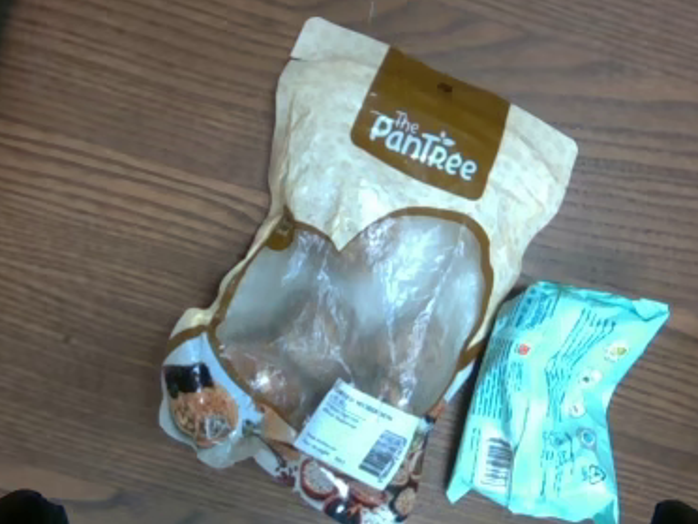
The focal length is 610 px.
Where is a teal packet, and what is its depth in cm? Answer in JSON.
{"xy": [569, 339], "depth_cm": 28.7}
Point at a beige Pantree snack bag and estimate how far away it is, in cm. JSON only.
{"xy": [316, 367], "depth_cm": 27.6}
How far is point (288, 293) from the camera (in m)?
0.277
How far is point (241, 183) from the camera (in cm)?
30.8
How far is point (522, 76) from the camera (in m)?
0.322
